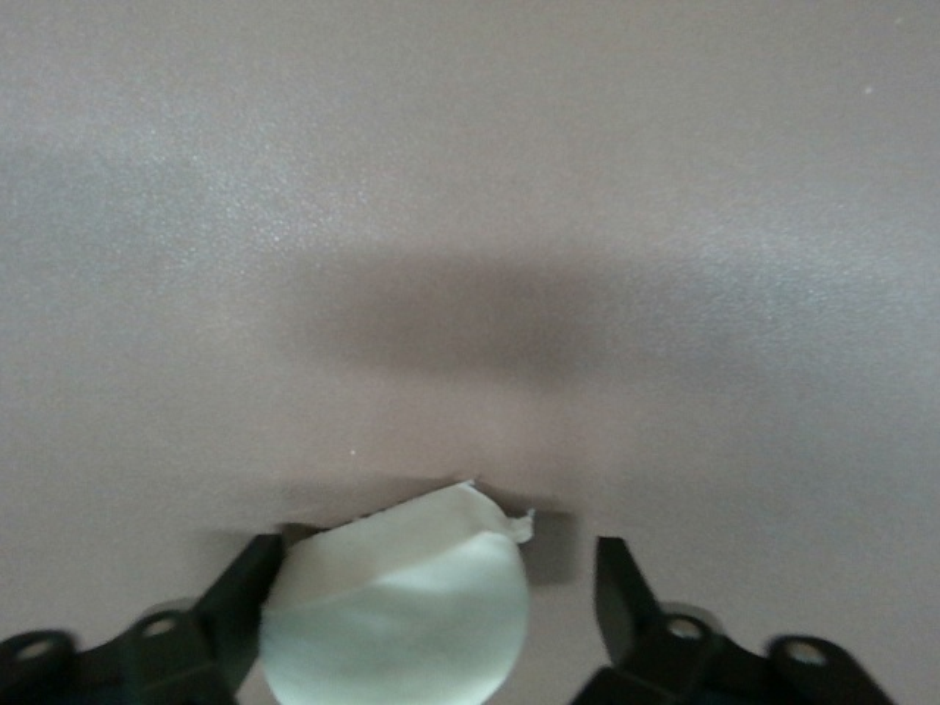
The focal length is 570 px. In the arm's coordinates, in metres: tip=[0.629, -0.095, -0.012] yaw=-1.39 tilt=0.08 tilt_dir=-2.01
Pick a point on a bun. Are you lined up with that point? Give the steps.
Bun: pixel (397, 624)
Going straight down, the gripper lands at: (438, 574)
Error right in the image ≈ -0.009 m
Error up in the image ≈ 0.010 m (measured in the arm's xy plane; from this camera angle, the point appears below the landing spot)
Image right, in the arm's axes = (cos(yaw), sin(yaw)) = (cos(-1.39), sin(-1.39)) = (0.180, -0.984)
Image up, in the arm's axes = (-sin(yaw), cos(yaw)) = (0.984, 0.180)
Move = error right × image right + error up × image up = -0.009 × (0.180, -0.984) + 0.010 × (0.984, 0.180) = (0.008, 0.011) m
Goal = tip + move = (0.629, -0.095) + (0.008, 0.011) = (0.637, -0.084) m
Length of the move = √(0.008² + 0.011²) = 0.014 m
Lined up (within 0.02 m)? 0.014 < 0.02, so yes
